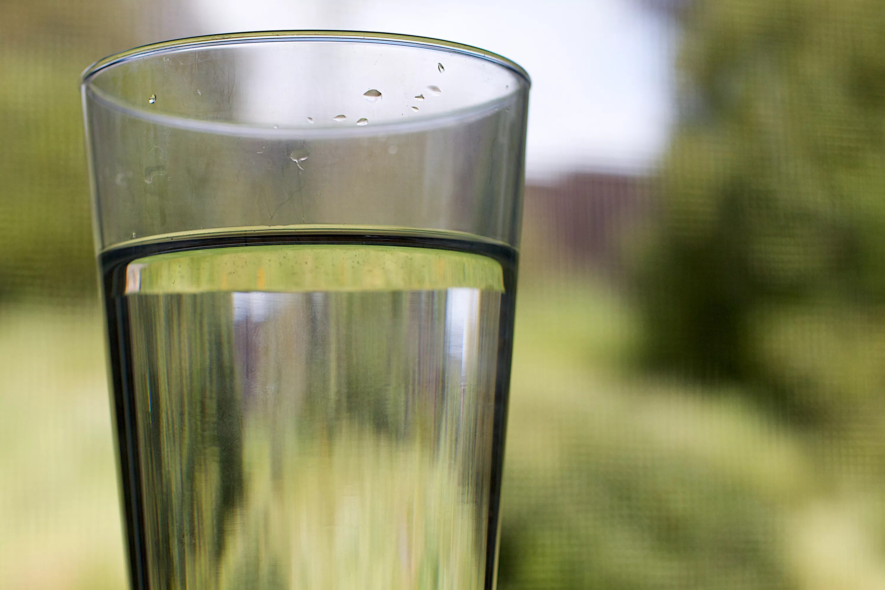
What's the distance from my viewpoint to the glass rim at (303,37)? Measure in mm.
About 218 mm.
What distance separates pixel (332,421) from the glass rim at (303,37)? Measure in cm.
About 7 cm.
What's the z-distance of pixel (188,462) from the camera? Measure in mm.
About 219 mm.
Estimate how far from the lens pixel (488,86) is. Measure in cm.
About 23 cm.
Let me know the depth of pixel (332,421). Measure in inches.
About 8 in.
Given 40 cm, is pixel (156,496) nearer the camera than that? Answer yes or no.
Yes.
